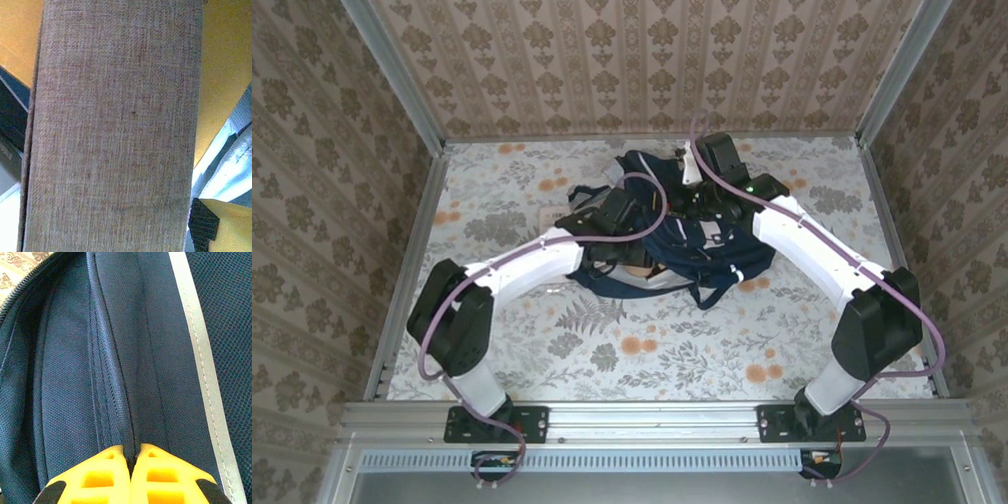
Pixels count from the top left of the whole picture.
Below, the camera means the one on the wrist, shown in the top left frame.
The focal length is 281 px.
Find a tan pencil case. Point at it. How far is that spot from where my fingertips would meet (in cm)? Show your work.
Where the fingertips would meet: pixel (91, 212), depth: about 9.4 cm
Tan pencil case: pixel (113, 117), depth: about 8.2 cm
Ahead = object depth - fingertip depth = 8.2 - 9.4 = -1.2 cm
Right of the fingertips: about 0.6 cm
Down from the fingertips: about -3.2 cm
Distance = sqrt(ahead^2 + right^2 + down^2) = sqrt((-1.2)^2 + 0.6^2 + (-3.2)^2) = 3.5 cm
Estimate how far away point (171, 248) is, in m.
0.087
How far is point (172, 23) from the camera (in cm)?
8.5
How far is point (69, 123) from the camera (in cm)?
8.1
